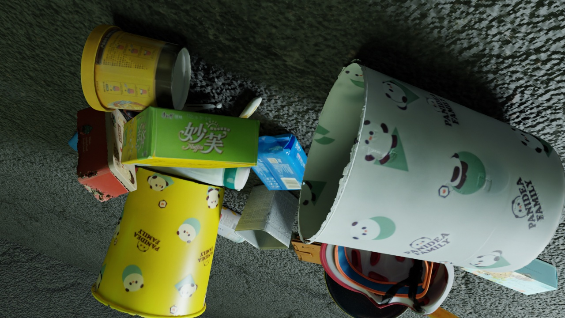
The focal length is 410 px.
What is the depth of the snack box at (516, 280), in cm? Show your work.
Edges: (461, 267), (557, 288)
Physical size ≈ 19.9 cm
Size in pixels = sqrt((557 - 461)^2 + (288 - 267)^2) = 98 px
Depth = focal length * physical size / size in pixels = 410 * 19.9 / 98 = 83.3 cm
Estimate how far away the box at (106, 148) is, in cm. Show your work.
Edges: (93, 109), (102, 201)
Physical size ≈ 16.5 cm
Size in pixels = sqrt((102 - 93)^2 + (201 - 109)^2) = 92 px
Depth = focal length * physical size / size in pixels = 410 * 16.5 / 92 = 73.5 cm
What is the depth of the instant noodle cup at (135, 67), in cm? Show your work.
Edges: (80, 67), (190, 67)
Physical size ≈ 15.2 cm
Size in pixels = 190 - 80 = 110 px
Depth = focal length * physical size / size in pixels = 410 * 15.2 / 110 = 56.7 cm
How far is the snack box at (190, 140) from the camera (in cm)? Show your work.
Edges: (123, 134), (257, 143)
Physical size ≈ 20.7 cm
Size in pixels = sqrt((257 - 123)^2 + (143 - 134)^2) = 134 px
Depth = focal length * physical size / size in pixels = 410 * 20.7 / 134 = 63.3 cm
